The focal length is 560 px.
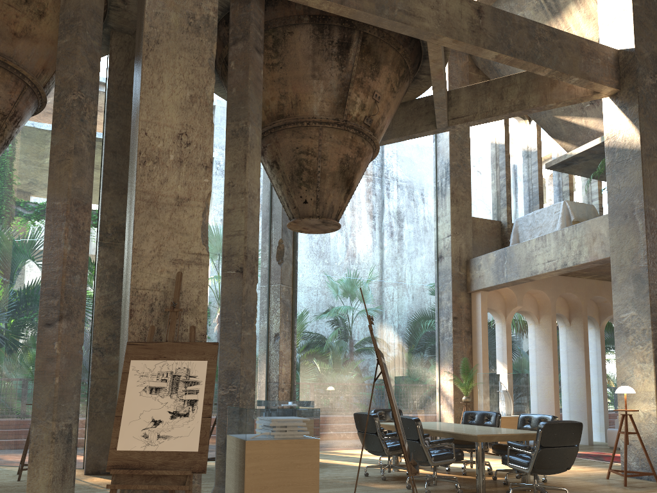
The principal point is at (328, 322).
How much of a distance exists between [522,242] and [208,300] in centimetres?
3659

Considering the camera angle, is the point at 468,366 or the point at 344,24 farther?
the point at 468,366

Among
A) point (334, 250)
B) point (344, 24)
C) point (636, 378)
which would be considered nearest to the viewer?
point (344, 24)

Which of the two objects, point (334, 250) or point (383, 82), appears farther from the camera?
point (334, 250)

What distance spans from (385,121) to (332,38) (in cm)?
151

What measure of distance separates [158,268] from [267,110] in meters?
4.22

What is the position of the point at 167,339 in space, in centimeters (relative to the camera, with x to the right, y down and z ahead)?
(-132, 14, 460)

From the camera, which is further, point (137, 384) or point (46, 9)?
point (46, 9)

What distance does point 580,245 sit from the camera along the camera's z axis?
949 centimetres

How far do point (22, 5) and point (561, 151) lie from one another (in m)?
12.0

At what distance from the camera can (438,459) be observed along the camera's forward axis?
6.54 metres

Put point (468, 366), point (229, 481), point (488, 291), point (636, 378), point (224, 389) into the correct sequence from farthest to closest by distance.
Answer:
point (488, 291) → point (468, 366) → point (636, 378) → point (224, 389) → point (229, 481)

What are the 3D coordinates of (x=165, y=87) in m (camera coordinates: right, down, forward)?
(-1.39, -2.01, 4.81)

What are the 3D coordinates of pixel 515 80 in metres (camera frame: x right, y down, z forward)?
(3.05, -3.95, 9.19)

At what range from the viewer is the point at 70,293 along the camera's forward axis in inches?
225

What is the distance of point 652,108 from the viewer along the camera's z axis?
8.27 m

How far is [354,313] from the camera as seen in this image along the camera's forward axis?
162ft

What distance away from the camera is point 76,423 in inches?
225

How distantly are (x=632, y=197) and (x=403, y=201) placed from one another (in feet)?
160

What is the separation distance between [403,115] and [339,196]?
9.36 ft

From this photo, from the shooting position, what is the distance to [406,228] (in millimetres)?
56138

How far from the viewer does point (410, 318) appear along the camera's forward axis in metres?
54.5

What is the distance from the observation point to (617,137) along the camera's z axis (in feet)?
27.8
